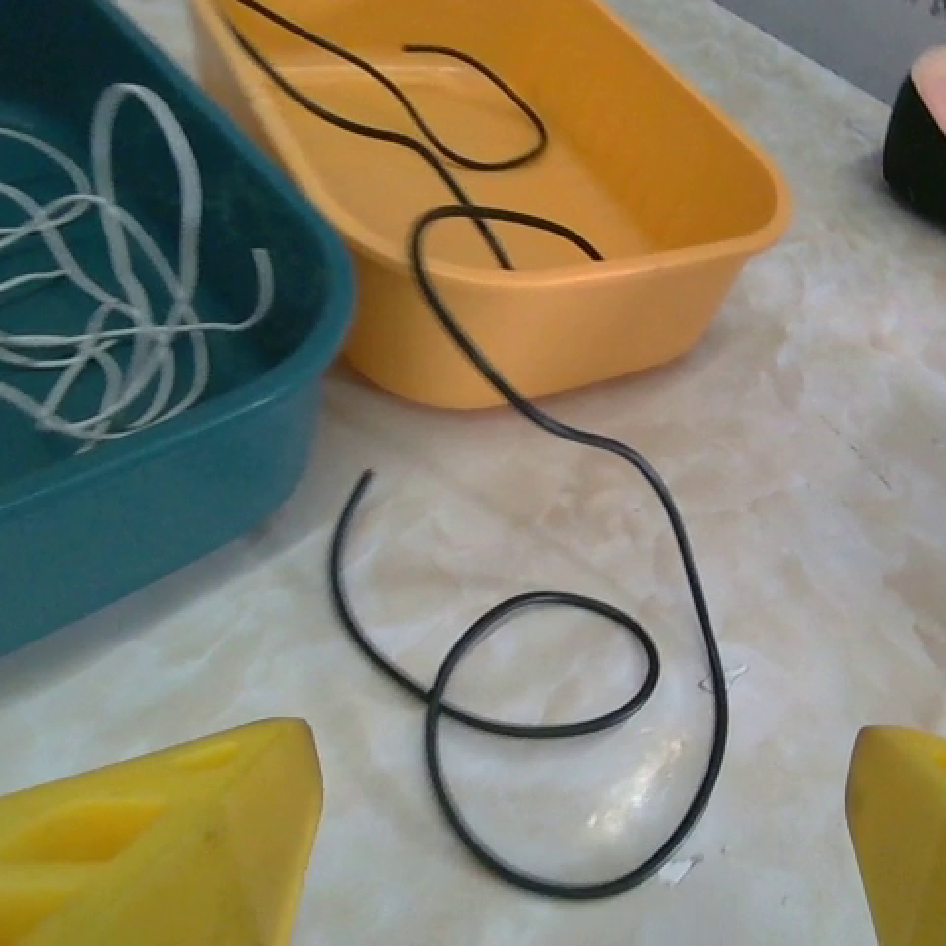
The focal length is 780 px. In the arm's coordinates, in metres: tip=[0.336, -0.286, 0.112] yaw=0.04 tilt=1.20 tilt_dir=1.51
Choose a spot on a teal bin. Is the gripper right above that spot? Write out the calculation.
Teal bin: pixel (67, 531)
Spot straight below the gripper: (464, 933)
Gap right in the picture ≈ -0.088 m
Gap up in the picture ≈ 0.051 m
Picture right, in the arm's axes = (cos(yaw), sin(yaw)) = (cos(0.04), sin(0.04)) = (0.999, 0.040)
Picture up, in the arm's axes = (-sin(yaw), cos(yaw)) = (-0.040, 0.999)
Move = gap right * picture right + gap up * picture up = -0.088 * (0.999, 0.040) + 0.051 * (-0.040, 0.999) = (-0.090, 0.047) m
Goal = tip + move = (0.336, -0.286) + (-0.090, 0.047) = (0.246, -0.239) m
Distance to move = sqrt((-0.090)^2 + 0.047^2) = 0.102 m
Lined up (within 0.02 m)? 0.102 >= 0.02, so no
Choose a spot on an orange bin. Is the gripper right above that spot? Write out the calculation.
Orange bin: pixel (641, 168)
Spot straight below the gripper: (464, 933)
Gap right in the picture ≈ 0.038 m
Gap up in the picture ≈ 0.281 m
Picture right, in the arm's axes = (cos(yaw), sin(yaw)) = (cos(0.04), sin(0.04)) = (0.999, 0.040)
Picture up, in the arm's axes = (-sin(yaw), cos(yaw)) = (-0.040, 0.999)
Move = gap right * picture right + gap up * picture up = 0.038 * (0.999, 0.040) + 0.281 * (-0.040, 0.999) = (0.027, 0.282) m
Goal = tip + move = (0.336, -0.286) + (0.027, 0.282) = (0.363, -0.004) m
Distance to move = sqrt(0.027^2 + 0.282^2) = 0.283 m
Lined up (within 0.02 m)? 0.283 >= 0.02, so no
